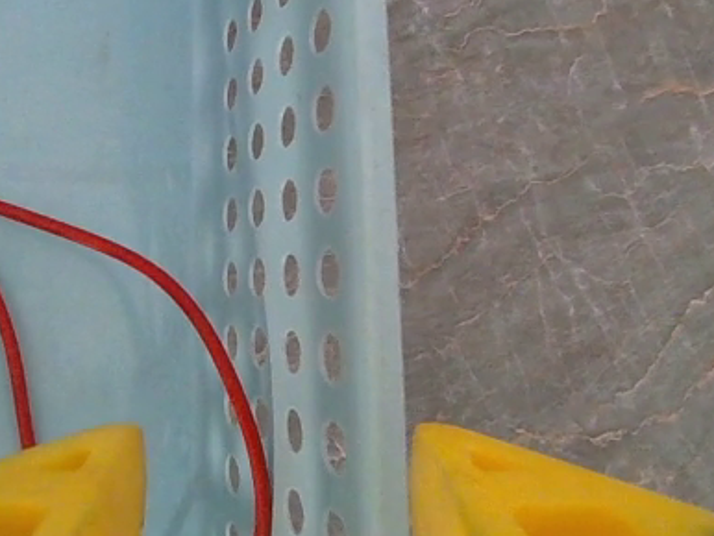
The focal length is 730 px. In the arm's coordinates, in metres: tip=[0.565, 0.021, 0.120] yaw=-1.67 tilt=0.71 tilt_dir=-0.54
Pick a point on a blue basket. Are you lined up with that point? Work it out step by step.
Blue basket: pixel (307, 121)
Spot straight below the gripper: (153, 390)
Error right in the picture: about 0.017 m
Error up in the picture: about 0.055 m
Picture right, in the arm's axes = (cos(yaw), sin(yaw)) = (cos(-1.67), sin(-1.67)) = (-0.099, -0.995)
Picture up, in the arm's axes = (-sin(yaw), cos(yaw)) = (0.995, -0.099)
Move = error right * picture right + error up * picture up = 0.017 * (-0.099, -0.995) + 0.055 * (0.995, -0.099) = (0.053, -0.022) m
New position = tip + move = (0.565, 0.021) + (0.053, -0.022) = (0.618, -0.001) m
Distance to move = sqrt(0.053^2 + (-0.022)^2) = 0.057 m
Lined up (within 0.02 m)? 0.057 >= 0.02, so no
